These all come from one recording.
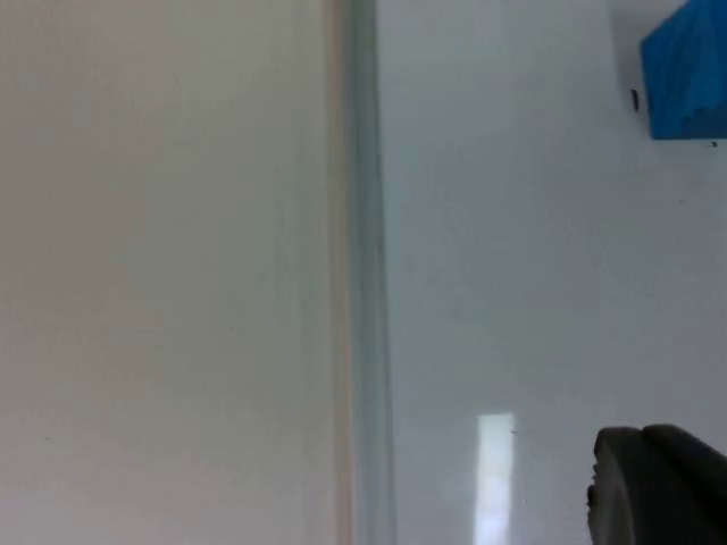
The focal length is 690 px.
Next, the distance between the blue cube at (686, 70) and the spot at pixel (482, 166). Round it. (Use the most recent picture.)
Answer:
distance from the blue cube at (686, 70) to the spot at pixel (482, 166) is roughly 10 cm
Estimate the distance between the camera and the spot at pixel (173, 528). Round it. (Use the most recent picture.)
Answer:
Along the camera's viewing axis, the spot at pixel (173, 528) is 27 cm out.
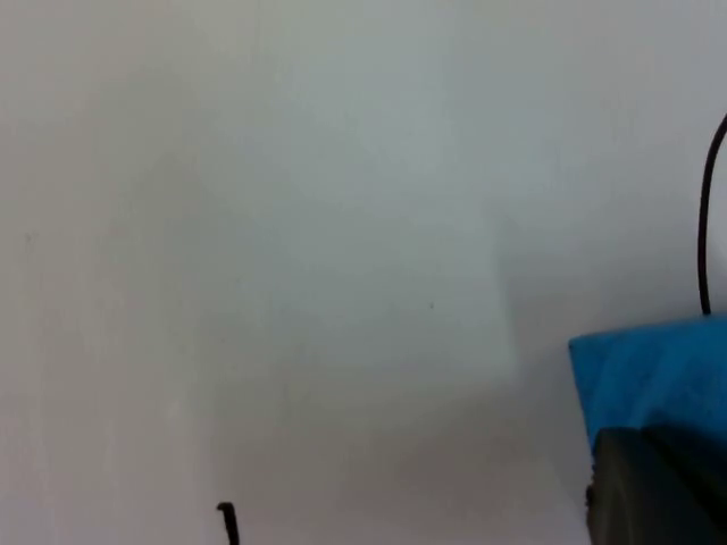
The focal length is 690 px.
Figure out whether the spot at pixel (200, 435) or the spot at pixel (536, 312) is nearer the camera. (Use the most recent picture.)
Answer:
Between the spot at pixel (536, 312) and the spot at pixel (200, 435), the one that comes first in depth is the spot at pixel (200, 435).
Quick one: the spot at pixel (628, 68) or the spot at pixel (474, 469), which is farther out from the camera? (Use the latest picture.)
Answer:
Of the spot at pixel (474, 469) and the spot at pixel (628, 68), the one farther from the camera is the spot at pixel (628, 68).
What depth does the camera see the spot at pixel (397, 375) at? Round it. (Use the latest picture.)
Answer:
The picture puts the spot at pixel (397, 375) at a depth of 15 cm.
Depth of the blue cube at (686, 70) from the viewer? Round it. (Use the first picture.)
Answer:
The camera's distance to the blue cube at (686, 70) comes out to 31 cm.
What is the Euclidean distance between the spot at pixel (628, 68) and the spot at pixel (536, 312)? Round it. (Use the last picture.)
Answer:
The straight-line distance between the spot at pixel (628, 68) and the spot at pixel (536, 312) is 7 cm.
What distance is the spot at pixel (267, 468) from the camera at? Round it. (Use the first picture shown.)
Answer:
Seen from the camera, the spot at pixel (267, 468) lies at a depth of 28 cm.
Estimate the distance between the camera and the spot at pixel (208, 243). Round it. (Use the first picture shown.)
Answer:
The z-distance from the camera to the spot at pixel (208, 243) is 29 cm.
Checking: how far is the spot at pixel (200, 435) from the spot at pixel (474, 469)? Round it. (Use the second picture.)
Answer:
Measured in 3D, the distance from the spot at pixel (200, 435) to the spot at pixel (474, 469) is 6 cm.
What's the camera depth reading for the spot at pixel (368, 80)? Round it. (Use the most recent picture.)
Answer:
Seen from the camera, the spot at pixel (368, 80) lies at a depth of 16 cm.
